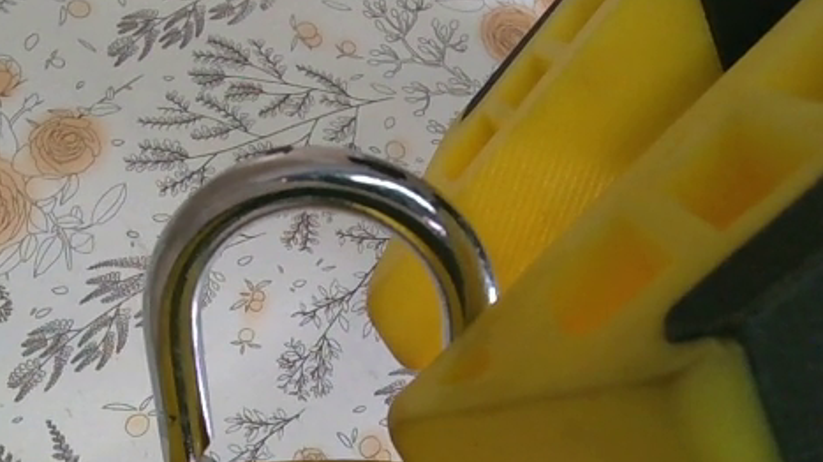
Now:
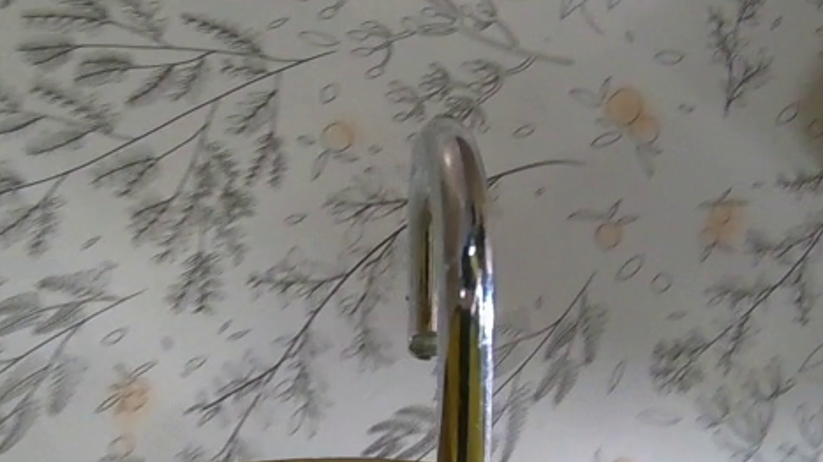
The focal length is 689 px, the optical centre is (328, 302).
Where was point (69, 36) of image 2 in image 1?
[222, 69]
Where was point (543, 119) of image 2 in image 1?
hidden
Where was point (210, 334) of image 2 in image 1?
[310, 265]
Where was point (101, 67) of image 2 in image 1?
[242, 91]
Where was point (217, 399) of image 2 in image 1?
[313, 309]
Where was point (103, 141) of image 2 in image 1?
[242, 136]
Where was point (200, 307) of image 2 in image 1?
[303, 247]
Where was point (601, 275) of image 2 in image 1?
hidden
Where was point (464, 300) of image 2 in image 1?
moved
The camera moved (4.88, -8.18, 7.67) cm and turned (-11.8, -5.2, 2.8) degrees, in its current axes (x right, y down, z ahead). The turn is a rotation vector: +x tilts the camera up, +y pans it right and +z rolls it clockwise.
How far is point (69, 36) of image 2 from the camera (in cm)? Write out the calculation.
Match in image 1: (222, 69)
Lens distortion: small
With the camera's turn undone = (222, 69) rotated by (11.8, 5.2, -2.8) degrees = (262, -95)
Shift in x = 262 - 69 = 193 px
Pixels from centre = 262 - 328 = -66 px
Depth = (focal length * move right - pixels from centre * move ahead) / shift = (689 * 4.88 - (-66) * 7.67) / 193 = (3362.32 - (-506.22)) / 193 = 3868.54 / 193 = 20.0 cm
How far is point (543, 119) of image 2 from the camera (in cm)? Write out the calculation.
Match in image 1: hidden, so can't triangulate
Estimated depth: about 21.5 cm
